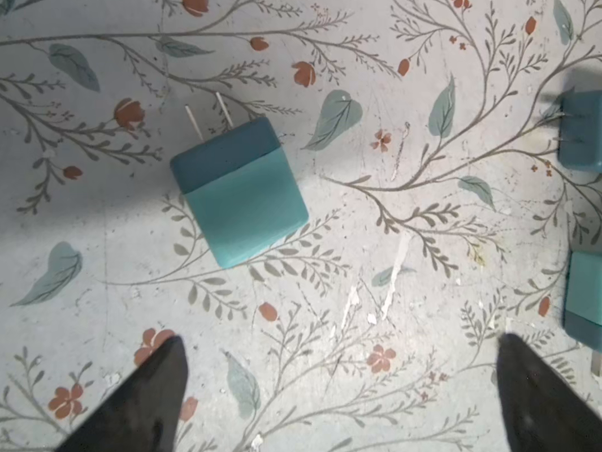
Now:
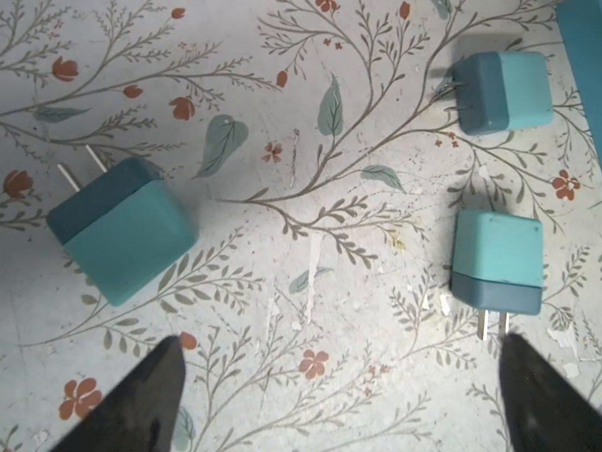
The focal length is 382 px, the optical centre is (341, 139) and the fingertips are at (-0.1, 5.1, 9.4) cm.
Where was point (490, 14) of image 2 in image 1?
out of view
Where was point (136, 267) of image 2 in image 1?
[252, 231]
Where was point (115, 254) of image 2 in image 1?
[235, 214]
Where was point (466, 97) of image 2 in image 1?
[573, 130]
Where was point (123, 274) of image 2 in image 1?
[238, 236]
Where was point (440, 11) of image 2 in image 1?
[562, 35]
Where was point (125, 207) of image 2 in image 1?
[253, 168]
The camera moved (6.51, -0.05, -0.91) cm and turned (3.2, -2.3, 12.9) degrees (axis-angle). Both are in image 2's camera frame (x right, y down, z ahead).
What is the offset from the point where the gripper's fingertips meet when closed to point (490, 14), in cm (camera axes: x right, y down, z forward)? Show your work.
Same point in image 1: out of view, so can't triangulate
Estimated depth: about 24.2 cm
Right of the camera: about 9.5 cm
Down from the camera: about -7.4 cm
Offset = (right, down, depth) - fingertips = (9.5, -7.4, 24.2) - (-0.1, 5.1, 9.4) = (9.6, -12.5, 14.8) cm
If I closed now, would that point be between the fingertips? no
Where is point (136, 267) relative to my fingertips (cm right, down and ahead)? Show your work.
Same point in image 1: (252, 231)
Lens distortion: small
Corrected for the turn = (252, 231) rotated by (-3.2, 2.3, -12.9) degrees = (292, 269)
Parallax in x = 292 - 136 = 156 px
Pixels from centre = 292 - 341 = -49 px
Depth = (focal length * move right - pixels from centre * move ahead) / parallax = (382 * 6.51 - (-49) * (-0.91)) / 156 = (2486.82 - 44.59) / 156 = 2442.23 / 156 = 15.7 cm
Right of the camera: about -8.4 cm
Down from the camera: about 4.9 cm
Offset = (right, down, depth) - fingertips = (-8.4, 4.9, 15.7) - (-0.1, 5.1, 9.4) = (-8.3, -0.2, 6.3) cm
If I closed now, would that point be between the fingertips? no
